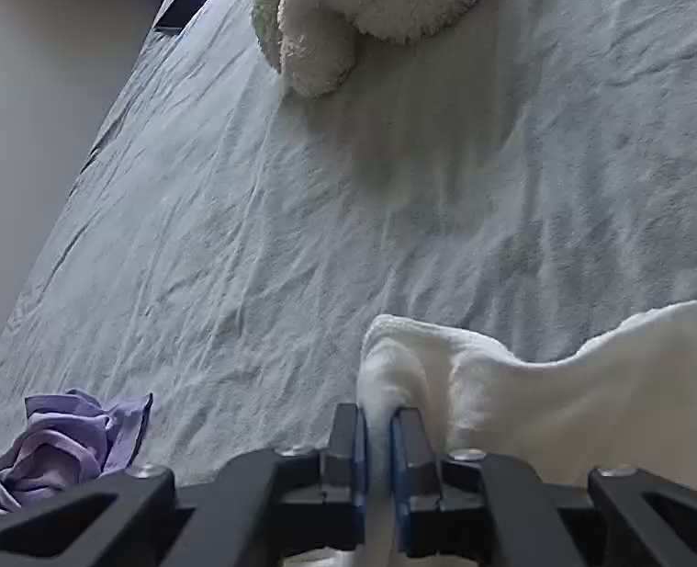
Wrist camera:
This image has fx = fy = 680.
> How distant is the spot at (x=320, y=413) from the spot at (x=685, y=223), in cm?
18.2 centimeters
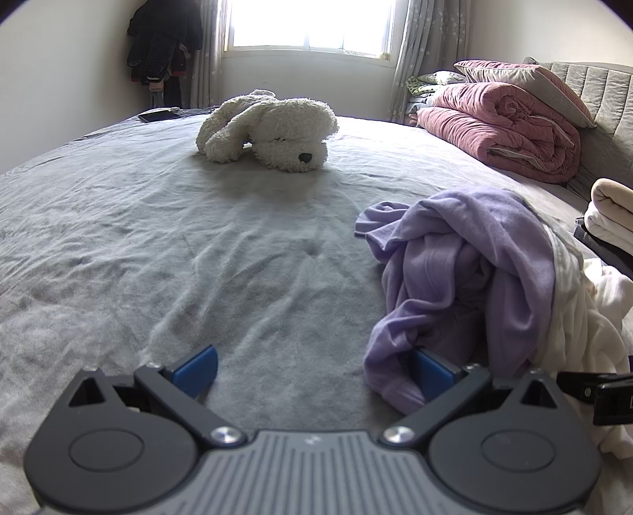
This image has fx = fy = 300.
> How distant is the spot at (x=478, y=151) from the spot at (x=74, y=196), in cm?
103.1 centimeters
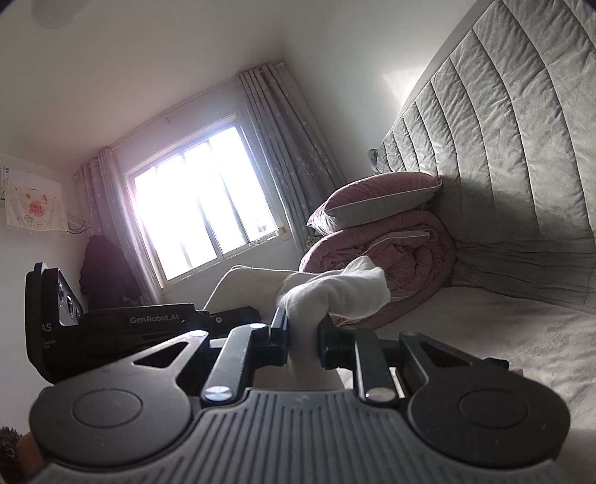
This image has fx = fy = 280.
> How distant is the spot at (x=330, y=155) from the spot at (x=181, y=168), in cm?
155.9 centimeters
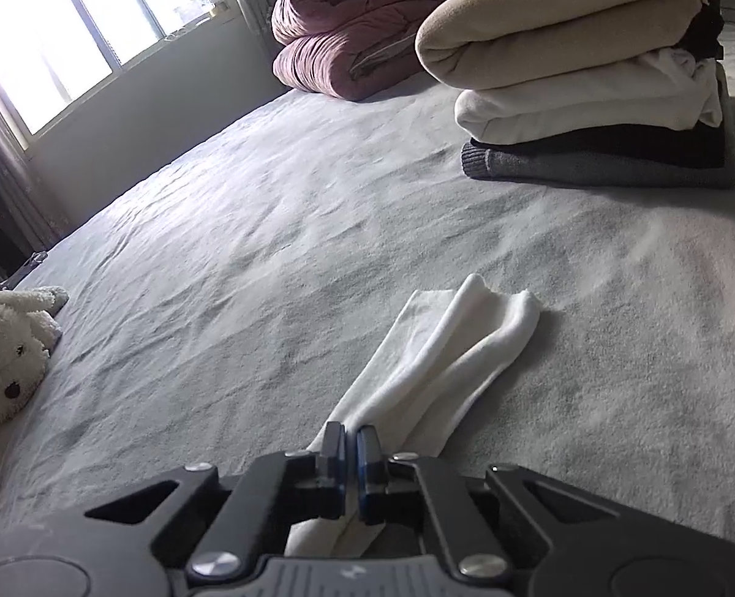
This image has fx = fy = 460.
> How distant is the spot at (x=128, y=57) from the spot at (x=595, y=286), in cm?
270.6 centimeters
